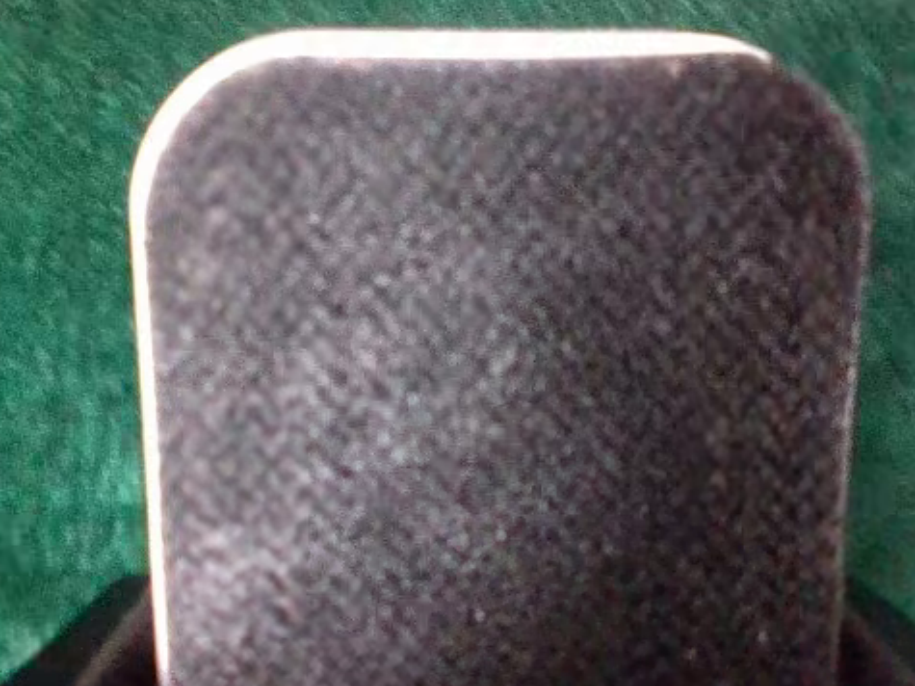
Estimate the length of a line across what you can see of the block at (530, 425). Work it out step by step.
True size: about 5.3 cm
Edges: (145, 425), (850, 425)
Apparent size = 850 - 145 = 705 px
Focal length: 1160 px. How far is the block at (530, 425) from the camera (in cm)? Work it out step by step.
Distance from the camera = focal length * true size / apparent size = 1160 * 5.3 / 705 = 8.7 cm
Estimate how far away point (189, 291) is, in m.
0.08
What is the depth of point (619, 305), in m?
0.09
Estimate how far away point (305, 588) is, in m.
0.09
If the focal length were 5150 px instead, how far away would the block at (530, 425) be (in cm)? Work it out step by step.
Distance from the camera = focal length * true size / apparent size = 5150 * 5.3 / 705 = 38.7 cm
